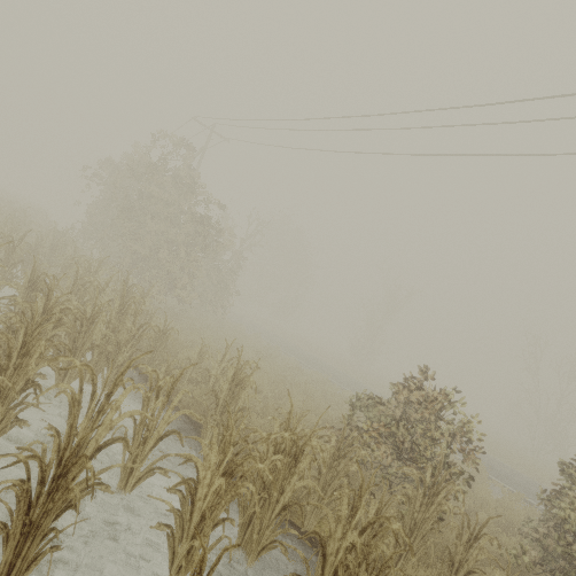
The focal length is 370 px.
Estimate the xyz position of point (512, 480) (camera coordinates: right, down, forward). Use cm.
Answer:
(947, 818, 1498)

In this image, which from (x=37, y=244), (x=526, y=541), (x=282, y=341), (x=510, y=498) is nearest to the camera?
(x=526, y=541)

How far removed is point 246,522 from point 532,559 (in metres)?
5.68

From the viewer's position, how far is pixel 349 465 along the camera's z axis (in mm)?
5137

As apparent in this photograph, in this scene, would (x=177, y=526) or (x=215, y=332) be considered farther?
(x=215, y=332)

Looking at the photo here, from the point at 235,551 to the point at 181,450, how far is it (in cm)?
222

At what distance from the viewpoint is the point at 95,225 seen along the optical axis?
20.6 metres

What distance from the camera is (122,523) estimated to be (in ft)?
13.2

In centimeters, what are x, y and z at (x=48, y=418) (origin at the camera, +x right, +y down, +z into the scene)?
(-363, 200, 545)

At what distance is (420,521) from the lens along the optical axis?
493 centimetres

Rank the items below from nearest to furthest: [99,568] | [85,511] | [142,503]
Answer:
1. [99,568]
2. [85,511]
3. [142,503]

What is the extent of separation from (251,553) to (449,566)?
2828 mm

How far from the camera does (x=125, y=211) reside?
17.0 m

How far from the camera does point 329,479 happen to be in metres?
5.25

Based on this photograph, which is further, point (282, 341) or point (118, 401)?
point (282, 341)

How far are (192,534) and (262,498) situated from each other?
1.03 m

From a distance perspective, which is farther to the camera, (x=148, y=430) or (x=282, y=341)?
(x=282, y=341)

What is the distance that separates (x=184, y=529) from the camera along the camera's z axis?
3927 mm

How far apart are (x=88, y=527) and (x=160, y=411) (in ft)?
4.47

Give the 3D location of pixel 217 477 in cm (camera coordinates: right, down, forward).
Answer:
(-67, 182, 338)

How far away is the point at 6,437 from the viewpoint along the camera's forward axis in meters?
4.64

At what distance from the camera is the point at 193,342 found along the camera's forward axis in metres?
13.0

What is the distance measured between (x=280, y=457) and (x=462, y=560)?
123 inches
